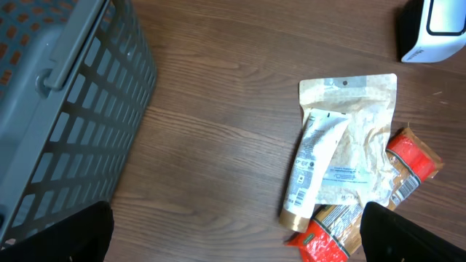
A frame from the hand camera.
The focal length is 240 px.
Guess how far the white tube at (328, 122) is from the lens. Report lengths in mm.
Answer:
The camera is 409 millimetres from the white tube at (328, 122).
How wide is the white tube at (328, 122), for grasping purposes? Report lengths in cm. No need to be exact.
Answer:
I'd say 5 centimetres.
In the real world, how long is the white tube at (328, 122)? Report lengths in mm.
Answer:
About 212 millimetres, I think.
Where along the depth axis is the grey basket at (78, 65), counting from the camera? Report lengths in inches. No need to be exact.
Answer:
I'd estimate 7 inches.
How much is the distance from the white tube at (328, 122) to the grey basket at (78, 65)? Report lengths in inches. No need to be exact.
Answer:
roughly 14 inches
